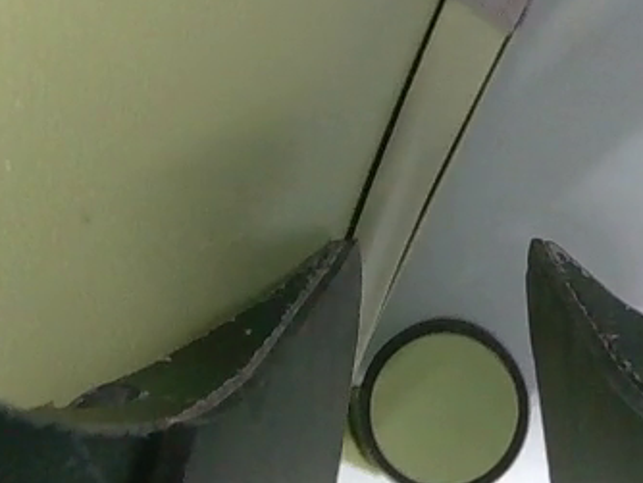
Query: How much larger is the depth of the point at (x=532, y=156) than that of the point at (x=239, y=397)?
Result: Roughly 19.9 cm.
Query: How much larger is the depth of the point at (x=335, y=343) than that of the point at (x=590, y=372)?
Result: Roughly 4.0 cm.
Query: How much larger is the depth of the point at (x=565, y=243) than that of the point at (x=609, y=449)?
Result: Roughly 19.9 cm.
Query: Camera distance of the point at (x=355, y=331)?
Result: Roughly 15.4 cm.
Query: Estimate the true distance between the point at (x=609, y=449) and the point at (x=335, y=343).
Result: Roughly 5.9 cm.
